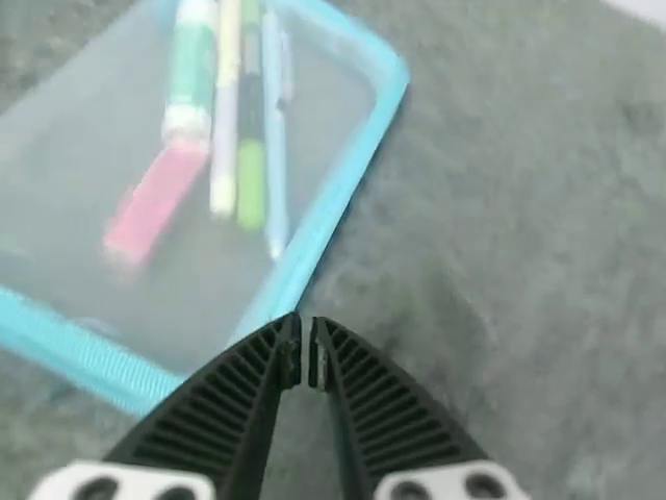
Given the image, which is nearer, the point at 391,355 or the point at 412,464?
the point at 412,464

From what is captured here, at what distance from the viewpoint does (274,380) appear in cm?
11.3

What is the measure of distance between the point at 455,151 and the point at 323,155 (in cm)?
7.5

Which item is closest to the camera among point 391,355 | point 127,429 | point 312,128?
point 127,429

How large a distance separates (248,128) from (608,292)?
0.20 metres

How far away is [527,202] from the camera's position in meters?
0.25

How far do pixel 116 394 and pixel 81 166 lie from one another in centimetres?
9.8

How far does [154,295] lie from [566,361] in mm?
183

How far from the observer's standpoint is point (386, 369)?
111 mm

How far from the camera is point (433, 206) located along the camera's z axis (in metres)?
0.23

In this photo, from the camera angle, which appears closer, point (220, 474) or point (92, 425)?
point (220, 474)

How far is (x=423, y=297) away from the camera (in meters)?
0.21

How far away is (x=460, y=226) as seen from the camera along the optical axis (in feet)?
0.77

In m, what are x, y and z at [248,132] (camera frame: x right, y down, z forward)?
(-0.044, -0.055, 0.219)

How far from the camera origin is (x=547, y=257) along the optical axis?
240 mm

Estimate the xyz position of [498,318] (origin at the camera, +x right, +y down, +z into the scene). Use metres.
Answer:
(0.072, 0.031, 0.218)

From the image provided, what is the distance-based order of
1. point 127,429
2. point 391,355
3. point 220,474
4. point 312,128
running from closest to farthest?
point 220,474 → point 127,429 → point 391,355 → point 312,128

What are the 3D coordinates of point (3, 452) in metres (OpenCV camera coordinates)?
(-0.108, 0.064, 0.148)

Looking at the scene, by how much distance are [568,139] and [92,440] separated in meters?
0.28

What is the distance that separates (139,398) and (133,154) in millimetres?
106

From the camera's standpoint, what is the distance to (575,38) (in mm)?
327

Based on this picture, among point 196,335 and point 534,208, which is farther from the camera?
point 534,208

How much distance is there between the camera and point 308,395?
0.592 feet
